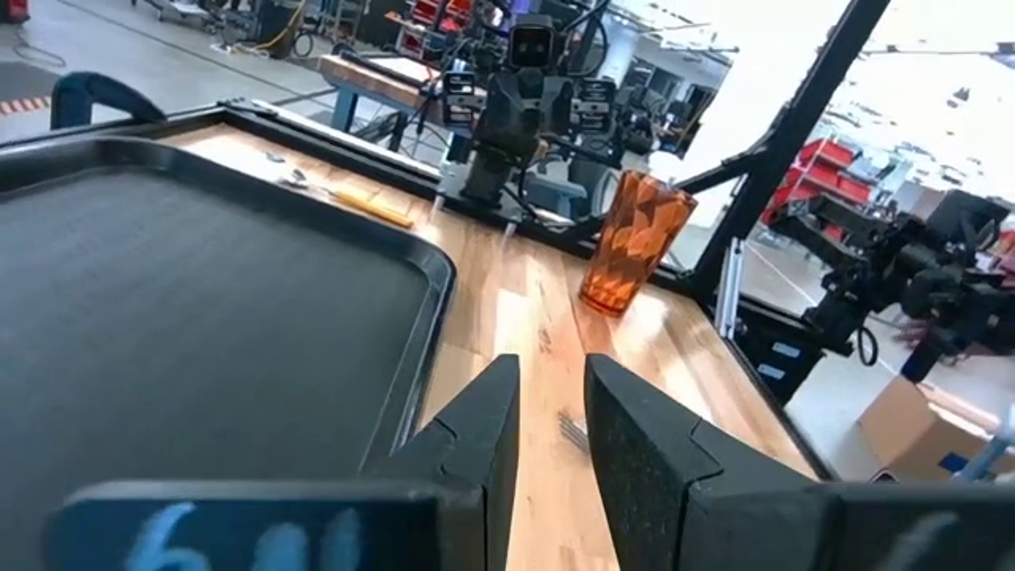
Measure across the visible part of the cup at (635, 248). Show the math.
True size: about 7.3 cm
Edges: (601, 233), (658, 259)
Apparent size = sqrt((658 - 601)^2 + (259 - 233)^2) = 63 px
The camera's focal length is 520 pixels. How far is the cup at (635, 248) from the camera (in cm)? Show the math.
Depth = focal length * true size / apparent size = 520 * 7.3 / 63 = 60.3 cm
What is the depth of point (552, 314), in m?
0.556
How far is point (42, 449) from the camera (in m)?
0.226
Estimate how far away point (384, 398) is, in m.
0.340
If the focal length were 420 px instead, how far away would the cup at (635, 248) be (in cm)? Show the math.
Depth = focal length * true size / apparent size = 420 * 7.3 / 63 = 48.7 cm
